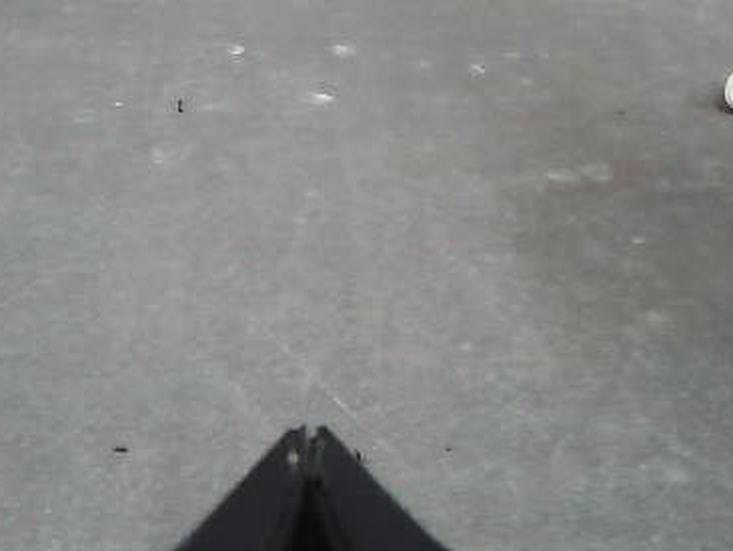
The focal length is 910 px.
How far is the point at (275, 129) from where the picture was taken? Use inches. About 17.9 in.
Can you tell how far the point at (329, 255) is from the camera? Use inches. About 14.3 in.
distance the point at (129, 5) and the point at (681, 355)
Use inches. About 16.7 in.
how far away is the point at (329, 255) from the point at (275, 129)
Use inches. About 4.5 in.
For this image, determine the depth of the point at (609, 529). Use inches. About 10.3 in.
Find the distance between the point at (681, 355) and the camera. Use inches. About 12.9 in.
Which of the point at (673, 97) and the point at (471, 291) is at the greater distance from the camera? The point at (673, 97).
